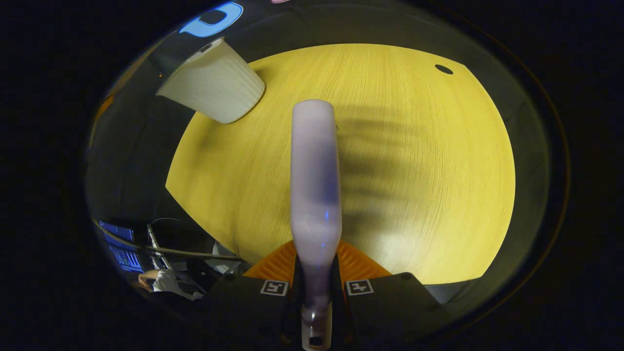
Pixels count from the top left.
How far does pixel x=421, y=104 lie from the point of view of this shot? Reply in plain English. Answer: About 0.138 metres.
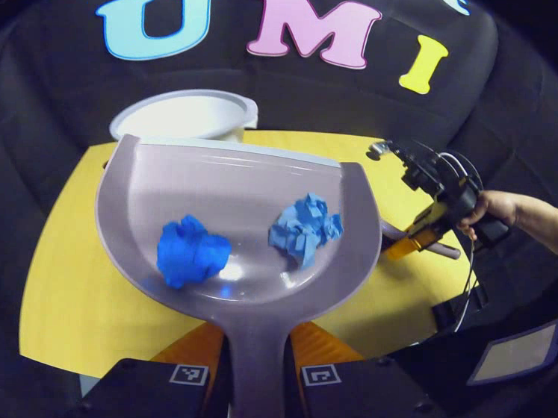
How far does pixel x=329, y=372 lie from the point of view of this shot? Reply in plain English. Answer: About 0.065 metres.
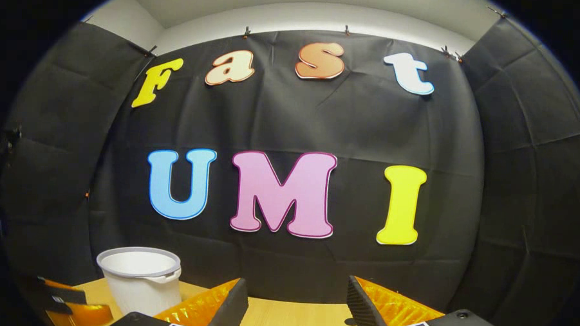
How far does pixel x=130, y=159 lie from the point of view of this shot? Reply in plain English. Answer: About 0.795 metres.
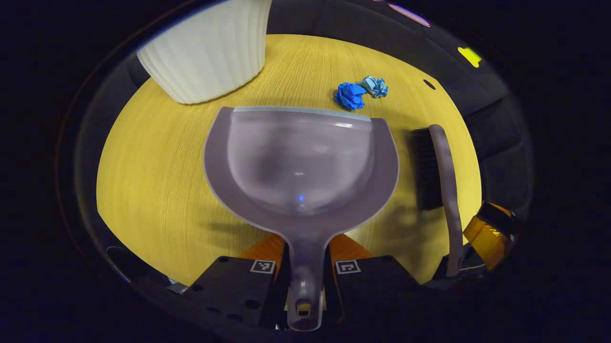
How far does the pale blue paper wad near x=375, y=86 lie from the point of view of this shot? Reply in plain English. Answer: About 0.191 metres.
